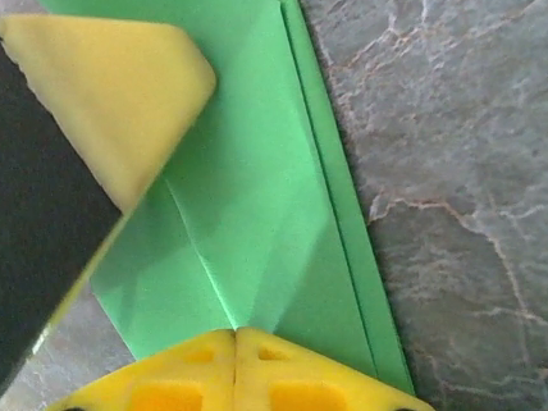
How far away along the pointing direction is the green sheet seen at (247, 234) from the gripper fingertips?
1.3 cm
